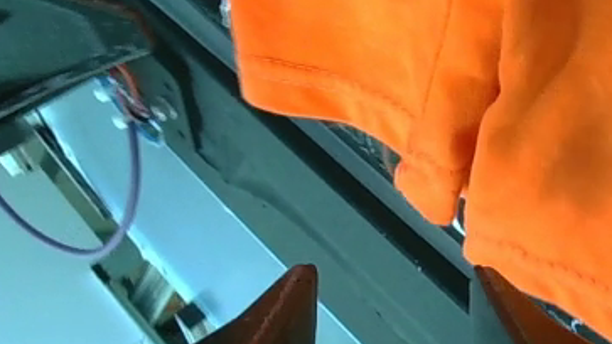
At which pixel can you see any hem, and how far away, in inches?
=> (542, 277), 7 inches
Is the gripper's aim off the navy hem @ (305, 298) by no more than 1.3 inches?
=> can't see any navy hem
